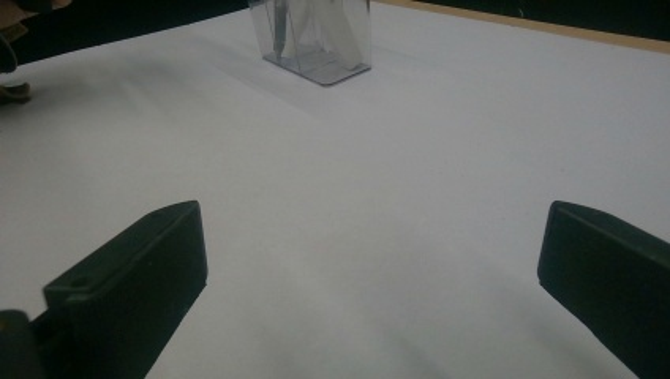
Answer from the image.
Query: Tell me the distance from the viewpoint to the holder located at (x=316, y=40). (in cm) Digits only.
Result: 29.2
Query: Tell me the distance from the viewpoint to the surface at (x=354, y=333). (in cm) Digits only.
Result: 13.5
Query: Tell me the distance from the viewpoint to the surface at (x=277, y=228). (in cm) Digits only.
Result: 18.3
